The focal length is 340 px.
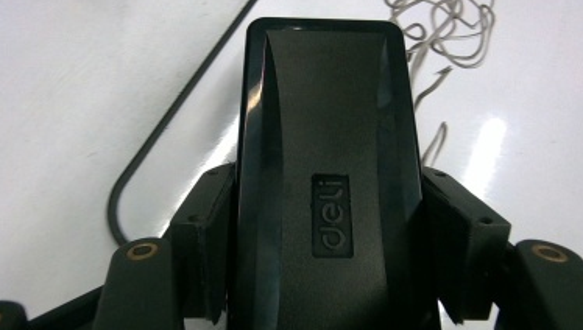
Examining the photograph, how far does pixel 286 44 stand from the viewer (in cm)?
8.9

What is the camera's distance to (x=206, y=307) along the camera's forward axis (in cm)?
6.7

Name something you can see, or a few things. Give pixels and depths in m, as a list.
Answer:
- black eraser (325, 184): 0.077 m

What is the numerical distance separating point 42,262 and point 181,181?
0.051 metres

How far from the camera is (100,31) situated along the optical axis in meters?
0.140

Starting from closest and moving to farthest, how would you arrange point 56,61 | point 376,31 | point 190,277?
point 190,277, point 376,31, point 56,61

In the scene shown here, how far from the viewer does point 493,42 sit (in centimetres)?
13.8

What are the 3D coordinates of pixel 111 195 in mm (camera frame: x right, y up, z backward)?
(-61, -10, -113)

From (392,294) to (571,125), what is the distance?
11.0 cm

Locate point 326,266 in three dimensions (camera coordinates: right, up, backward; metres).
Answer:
(0.007, -0.022, -0.072)

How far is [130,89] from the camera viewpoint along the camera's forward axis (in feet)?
0.430

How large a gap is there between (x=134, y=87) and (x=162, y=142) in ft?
0.096

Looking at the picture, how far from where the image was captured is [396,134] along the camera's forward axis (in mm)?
82

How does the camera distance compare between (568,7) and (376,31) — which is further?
(568,7)

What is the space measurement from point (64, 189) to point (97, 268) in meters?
0.031

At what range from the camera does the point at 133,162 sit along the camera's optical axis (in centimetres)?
11.7

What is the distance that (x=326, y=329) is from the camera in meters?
0.068

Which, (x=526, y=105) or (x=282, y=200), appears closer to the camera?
(x=282, y=200)
